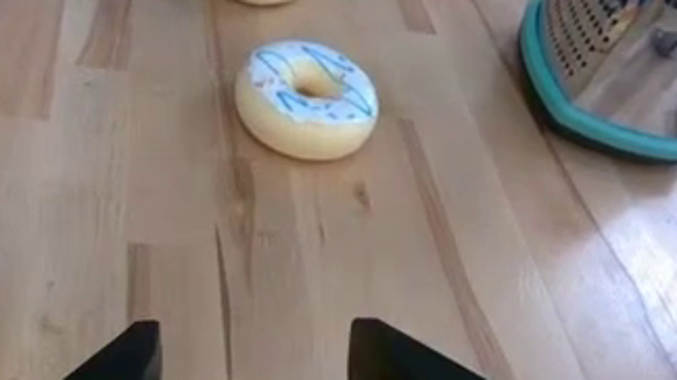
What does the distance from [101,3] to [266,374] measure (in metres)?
0.275

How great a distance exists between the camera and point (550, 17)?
1.664 feet

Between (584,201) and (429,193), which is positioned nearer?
(429,193)

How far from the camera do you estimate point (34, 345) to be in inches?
10.34

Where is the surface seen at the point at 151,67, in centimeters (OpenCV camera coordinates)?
(-11.3, -7.4, 40.3)

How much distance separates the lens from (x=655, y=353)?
375mm

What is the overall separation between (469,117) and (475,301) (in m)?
0.147

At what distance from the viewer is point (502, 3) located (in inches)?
22.98

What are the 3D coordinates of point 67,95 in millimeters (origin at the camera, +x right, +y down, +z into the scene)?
(-151, -54, 366)

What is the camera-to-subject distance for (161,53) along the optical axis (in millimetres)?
415

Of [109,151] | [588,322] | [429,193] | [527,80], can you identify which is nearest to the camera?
[109,151]

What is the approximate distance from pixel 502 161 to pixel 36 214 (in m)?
0.279

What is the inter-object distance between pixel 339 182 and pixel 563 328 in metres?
0.136

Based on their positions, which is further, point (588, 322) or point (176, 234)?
point (588, 322)

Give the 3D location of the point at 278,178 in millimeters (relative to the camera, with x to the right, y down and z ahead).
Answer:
(-34, -6, 374)

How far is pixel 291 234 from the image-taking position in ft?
1.149

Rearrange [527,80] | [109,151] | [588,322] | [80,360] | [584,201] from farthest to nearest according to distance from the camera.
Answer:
[527,80] → [584,201] → [588,322] → [109,151] → [80,360]

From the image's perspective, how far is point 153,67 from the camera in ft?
1.326

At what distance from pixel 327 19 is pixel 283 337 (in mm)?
264

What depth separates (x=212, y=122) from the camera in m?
0.387

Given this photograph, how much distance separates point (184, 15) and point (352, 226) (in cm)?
19.1

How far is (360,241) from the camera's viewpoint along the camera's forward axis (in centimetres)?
36.2

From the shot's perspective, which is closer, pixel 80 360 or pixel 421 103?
pixel 80 360
